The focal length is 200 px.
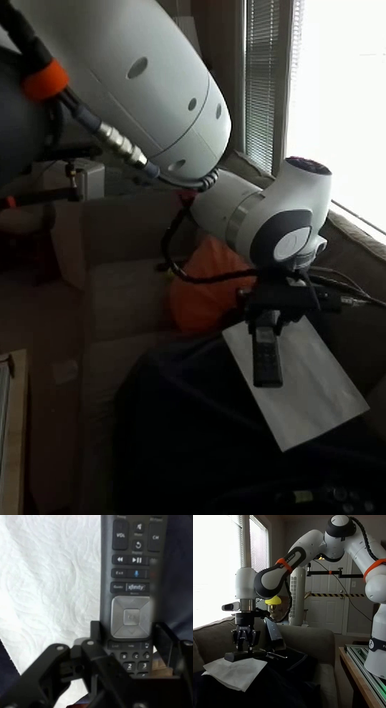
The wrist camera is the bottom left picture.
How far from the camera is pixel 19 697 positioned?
0.080 meters

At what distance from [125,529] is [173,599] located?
189 mm

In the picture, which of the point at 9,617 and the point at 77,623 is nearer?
the point at 9,617

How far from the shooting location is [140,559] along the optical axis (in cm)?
14.4

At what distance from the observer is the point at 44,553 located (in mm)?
200

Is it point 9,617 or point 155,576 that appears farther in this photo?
point 9,617

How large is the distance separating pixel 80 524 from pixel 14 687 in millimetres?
177

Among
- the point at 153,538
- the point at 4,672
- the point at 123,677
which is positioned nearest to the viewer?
the point at 123,677

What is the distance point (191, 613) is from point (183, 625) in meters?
0.034

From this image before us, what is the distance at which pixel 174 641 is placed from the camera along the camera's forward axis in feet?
0.434

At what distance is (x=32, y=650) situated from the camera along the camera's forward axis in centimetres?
20.7

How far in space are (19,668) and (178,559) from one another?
0.250 m

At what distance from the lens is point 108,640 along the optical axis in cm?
15.4

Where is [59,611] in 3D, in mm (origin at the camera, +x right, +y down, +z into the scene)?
(-40, 0, 214)

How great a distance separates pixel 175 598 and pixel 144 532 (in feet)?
0.598

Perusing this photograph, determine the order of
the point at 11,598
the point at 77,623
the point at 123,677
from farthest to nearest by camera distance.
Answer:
the point at 77,623 → the point at 11,598 → the point at 123,677

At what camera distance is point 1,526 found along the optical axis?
0.184 metres

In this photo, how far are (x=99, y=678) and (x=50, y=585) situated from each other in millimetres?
136

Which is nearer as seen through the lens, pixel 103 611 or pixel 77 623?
pixel 103 611

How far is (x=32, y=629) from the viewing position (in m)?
0.204

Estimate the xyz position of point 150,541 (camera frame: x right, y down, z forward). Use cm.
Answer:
(3.9, -5.0, 14.3)

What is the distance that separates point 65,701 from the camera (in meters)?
0.245

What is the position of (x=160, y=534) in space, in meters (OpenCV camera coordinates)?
(0.046, -0.056, 0.144)
